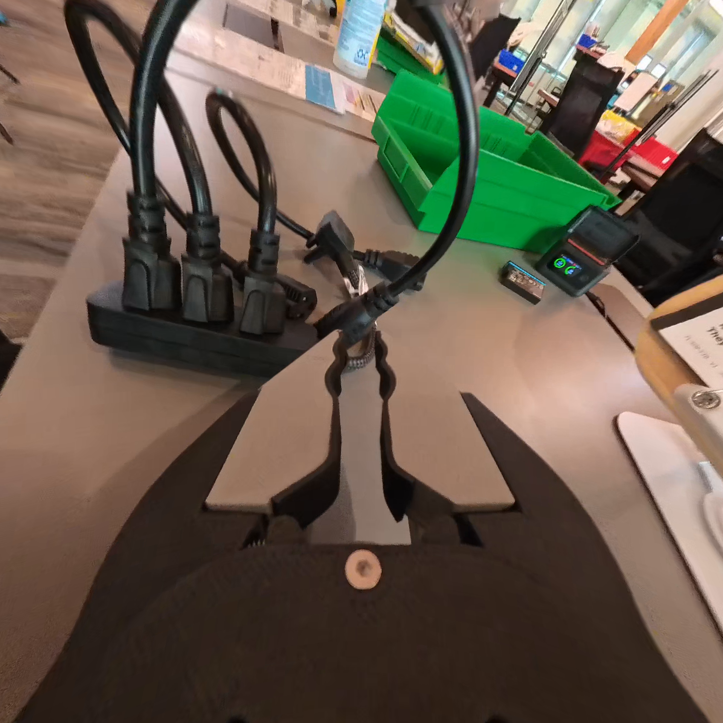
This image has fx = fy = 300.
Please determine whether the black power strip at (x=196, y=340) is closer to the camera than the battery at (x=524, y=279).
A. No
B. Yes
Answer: B
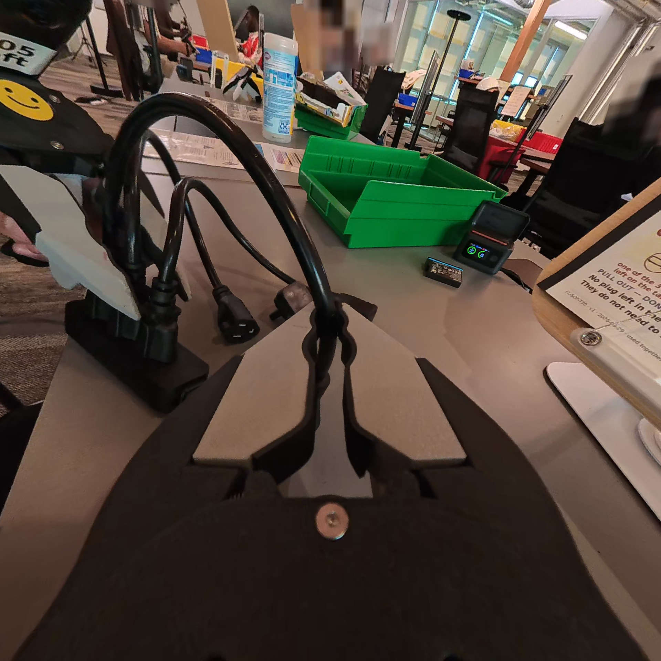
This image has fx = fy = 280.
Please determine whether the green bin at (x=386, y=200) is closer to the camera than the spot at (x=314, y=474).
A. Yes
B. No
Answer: B
